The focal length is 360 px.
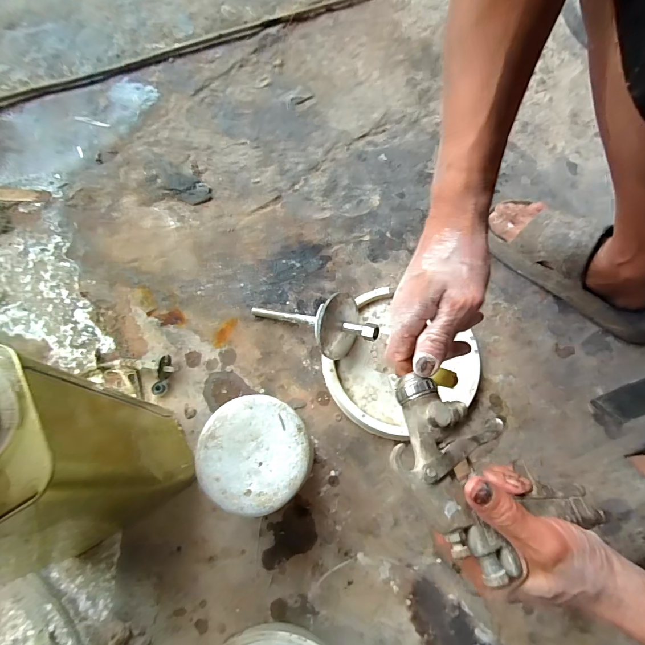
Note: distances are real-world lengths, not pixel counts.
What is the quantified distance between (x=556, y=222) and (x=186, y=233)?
0.538m

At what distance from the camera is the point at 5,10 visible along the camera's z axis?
719 millimetres

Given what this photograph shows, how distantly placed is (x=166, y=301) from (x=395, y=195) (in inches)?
15.51

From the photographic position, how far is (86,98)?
2.162 feet

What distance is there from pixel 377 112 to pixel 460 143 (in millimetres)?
464

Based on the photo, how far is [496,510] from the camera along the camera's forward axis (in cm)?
23.3

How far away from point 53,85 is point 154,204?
350 mm

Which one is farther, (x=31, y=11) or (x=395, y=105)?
(x=31, y=11)

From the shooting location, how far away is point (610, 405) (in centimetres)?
33.5

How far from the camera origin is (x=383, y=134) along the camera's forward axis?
0.633 m

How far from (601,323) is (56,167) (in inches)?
35.22

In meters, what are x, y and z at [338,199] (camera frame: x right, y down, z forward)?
(0.027, -0.201, 0.581)

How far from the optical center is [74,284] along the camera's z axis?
530mm

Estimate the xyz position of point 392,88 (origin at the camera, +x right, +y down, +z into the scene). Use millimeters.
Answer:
(130, -436, 662)

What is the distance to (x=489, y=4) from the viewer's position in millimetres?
229

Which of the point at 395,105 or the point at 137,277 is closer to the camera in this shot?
the point at 137,277

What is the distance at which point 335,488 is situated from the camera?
432 mm

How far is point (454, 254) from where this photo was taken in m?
0.262

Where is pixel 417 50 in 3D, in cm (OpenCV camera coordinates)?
(18.9, -53.7, 70.3)

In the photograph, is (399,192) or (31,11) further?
(31,11)

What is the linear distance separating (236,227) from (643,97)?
1.558 feet

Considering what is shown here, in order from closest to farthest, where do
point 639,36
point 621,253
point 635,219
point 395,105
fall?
1. point 639,36
2. point 635,219
3. point 621,253
4. point 395,105

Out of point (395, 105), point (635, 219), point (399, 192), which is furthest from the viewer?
point (395, 105)
